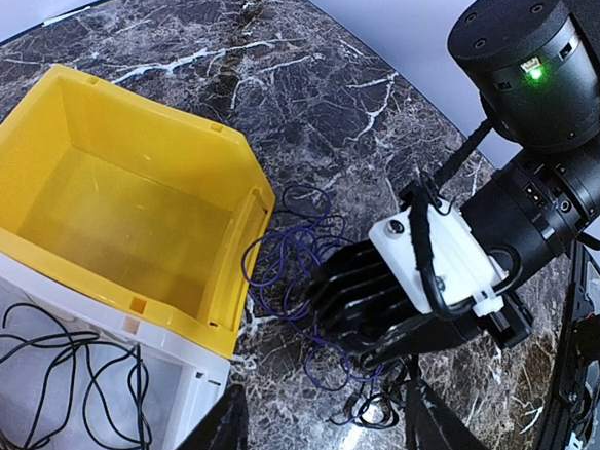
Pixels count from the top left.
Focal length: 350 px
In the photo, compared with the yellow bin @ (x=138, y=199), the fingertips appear lower.
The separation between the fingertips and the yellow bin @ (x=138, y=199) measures 206 millimetres.
